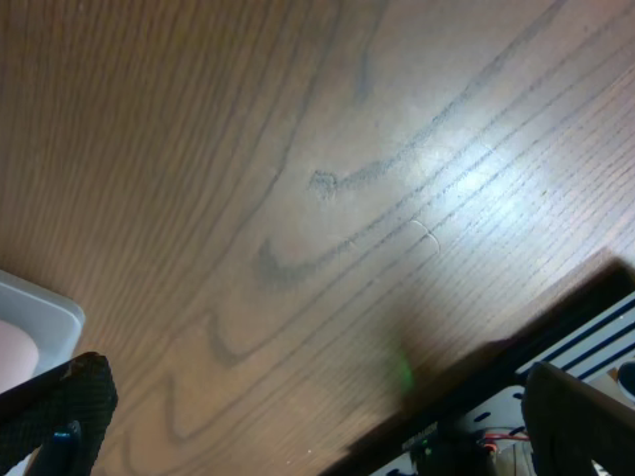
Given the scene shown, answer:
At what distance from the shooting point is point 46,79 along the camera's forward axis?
0.656 feet

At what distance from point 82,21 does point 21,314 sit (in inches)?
8.13

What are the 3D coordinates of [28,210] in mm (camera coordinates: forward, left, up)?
(244, 167, 16)

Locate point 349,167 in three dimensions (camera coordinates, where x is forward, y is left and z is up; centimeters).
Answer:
(23.2, -1.7, 3.8)

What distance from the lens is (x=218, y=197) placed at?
0.242 m

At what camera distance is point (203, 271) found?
0.276m

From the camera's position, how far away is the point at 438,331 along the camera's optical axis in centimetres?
31.5

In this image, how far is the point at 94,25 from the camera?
7.33 inches

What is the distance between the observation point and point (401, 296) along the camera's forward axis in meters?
0.293

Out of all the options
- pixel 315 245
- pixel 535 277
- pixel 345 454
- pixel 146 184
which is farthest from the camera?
pixel 345 454

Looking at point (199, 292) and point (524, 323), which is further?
point (524, 323)

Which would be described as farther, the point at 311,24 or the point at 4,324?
the point at 4,324

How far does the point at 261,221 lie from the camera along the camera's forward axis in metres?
0.253

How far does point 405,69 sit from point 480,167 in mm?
70

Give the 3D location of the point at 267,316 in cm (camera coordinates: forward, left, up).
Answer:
(30.3, 3.5, -5.5)

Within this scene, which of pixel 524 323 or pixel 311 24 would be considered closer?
pixel 311 24

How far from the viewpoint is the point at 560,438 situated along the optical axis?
3.23 inches

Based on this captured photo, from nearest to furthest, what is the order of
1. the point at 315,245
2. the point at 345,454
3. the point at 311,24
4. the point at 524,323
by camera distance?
1. the point at 311,24
2. the point at 315,245
3. the point at 524,323
4. the point at 345,454

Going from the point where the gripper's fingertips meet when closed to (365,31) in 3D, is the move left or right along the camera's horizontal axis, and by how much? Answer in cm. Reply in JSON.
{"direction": "right", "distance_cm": 2.3}

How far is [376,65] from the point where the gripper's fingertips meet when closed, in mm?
158

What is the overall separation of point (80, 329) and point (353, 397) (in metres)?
0.222

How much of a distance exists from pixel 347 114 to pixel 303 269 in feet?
0.345

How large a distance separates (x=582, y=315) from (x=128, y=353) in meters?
0.325

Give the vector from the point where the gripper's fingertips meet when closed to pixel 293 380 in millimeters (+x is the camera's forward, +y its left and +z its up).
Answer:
(254, 19, -81)

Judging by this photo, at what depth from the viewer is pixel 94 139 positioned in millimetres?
219

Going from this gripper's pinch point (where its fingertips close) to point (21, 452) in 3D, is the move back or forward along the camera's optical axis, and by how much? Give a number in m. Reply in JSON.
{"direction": "back", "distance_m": 0.028}

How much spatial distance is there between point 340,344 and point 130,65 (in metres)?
0.229
